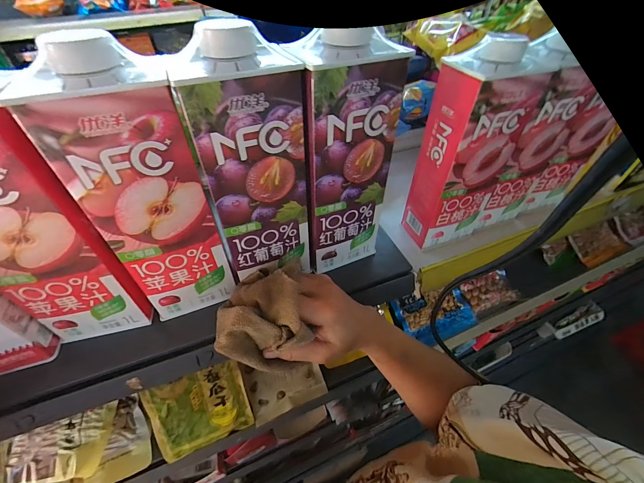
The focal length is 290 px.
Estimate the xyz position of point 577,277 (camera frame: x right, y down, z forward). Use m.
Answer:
(0.682, 0.096, 0.782)

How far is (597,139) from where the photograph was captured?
414mm

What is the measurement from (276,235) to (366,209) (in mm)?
106

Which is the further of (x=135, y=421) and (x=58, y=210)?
(x=135, y=421)

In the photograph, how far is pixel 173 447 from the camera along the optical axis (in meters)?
0.437

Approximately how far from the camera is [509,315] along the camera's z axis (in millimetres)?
708

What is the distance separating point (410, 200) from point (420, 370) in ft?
0.747

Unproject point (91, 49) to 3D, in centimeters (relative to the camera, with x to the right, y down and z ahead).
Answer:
(-14.5, -12.1, 18.5)

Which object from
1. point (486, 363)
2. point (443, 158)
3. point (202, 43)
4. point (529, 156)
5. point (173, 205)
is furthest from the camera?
point (486, 363)

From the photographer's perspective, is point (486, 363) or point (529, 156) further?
point (486, 363)

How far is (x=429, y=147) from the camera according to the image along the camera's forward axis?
1.185ft

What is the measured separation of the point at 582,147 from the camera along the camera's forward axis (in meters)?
0.419

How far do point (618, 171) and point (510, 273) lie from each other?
267 millimetres

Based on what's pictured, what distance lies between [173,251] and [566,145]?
0.507 meters

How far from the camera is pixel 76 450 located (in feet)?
1.406

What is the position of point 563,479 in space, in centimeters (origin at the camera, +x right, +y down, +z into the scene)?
(15.4, 15.2, 18.7)

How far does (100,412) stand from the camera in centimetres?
45.4

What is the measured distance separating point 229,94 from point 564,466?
326 millimetres

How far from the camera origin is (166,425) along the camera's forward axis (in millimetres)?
427

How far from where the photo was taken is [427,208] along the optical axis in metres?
0.397

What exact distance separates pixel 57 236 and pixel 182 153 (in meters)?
0.118

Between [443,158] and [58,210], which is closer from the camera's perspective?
[58,210]

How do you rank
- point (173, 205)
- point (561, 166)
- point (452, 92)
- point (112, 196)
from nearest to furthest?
point (112, 196), point (173, 205), point (452, 92), point (561, 166)
